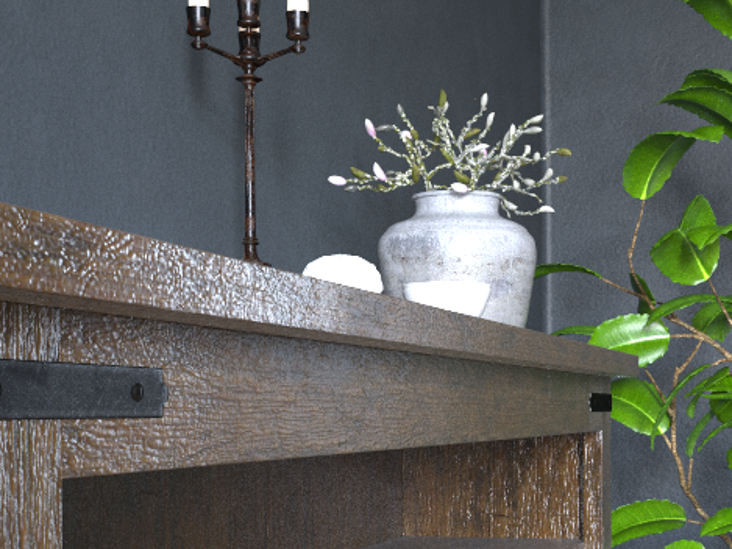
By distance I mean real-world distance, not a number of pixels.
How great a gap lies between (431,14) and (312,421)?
1.95 m

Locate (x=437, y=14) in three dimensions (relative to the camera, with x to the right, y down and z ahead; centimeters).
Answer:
(15, -54, 298)

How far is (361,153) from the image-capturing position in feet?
8.21

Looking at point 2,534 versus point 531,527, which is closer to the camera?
point 2,534

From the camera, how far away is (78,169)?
1.62 meters

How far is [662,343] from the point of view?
270cm

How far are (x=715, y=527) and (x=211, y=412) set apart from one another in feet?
6.16

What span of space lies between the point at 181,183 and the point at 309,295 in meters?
0.89

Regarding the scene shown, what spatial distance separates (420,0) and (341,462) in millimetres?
1082

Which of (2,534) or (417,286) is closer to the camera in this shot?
(2,534)

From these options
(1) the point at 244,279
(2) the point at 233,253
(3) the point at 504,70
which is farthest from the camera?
(3) the point at 504,70

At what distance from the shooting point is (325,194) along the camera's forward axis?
2331mm

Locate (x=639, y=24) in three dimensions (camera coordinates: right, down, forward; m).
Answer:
(0.75, -0.69, 3.85)

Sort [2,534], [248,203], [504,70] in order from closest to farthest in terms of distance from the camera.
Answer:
[2,534], [248,203], [504,70]

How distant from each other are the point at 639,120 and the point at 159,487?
248 centimetres

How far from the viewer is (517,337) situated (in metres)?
1.58

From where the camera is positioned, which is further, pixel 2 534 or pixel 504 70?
pixel 504 70

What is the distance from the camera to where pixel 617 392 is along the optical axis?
2.98m

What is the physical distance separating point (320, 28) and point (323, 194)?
0.88 ft

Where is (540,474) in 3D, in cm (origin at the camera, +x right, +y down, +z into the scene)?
(31, 35, 242)

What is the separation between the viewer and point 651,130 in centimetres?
381

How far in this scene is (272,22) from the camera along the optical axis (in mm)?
2158

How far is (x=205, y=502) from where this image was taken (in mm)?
1771
